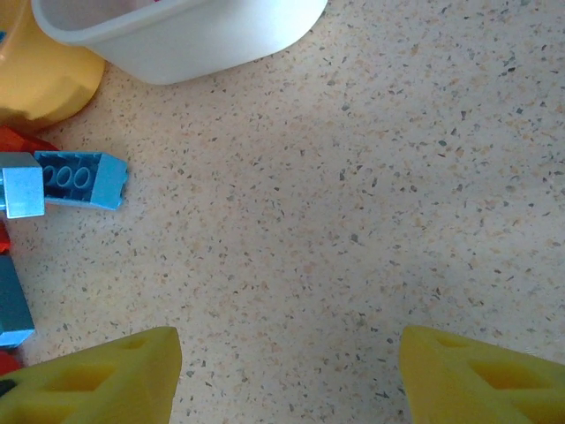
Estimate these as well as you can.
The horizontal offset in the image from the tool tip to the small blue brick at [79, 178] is 5.0 inches left.
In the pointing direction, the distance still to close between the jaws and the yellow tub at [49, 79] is 6.3 inches.
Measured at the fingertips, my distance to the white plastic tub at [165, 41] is 6.1 inches.
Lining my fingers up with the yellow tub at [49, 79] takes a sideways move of 5.8 inches left.
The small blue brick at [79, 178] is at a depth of 8.3 inches.
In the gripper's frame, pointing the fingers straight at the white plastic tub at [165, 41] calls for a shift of 2.4 inches left and 2.9 inches up.
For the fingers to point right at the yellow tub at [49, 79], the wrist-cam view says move up.
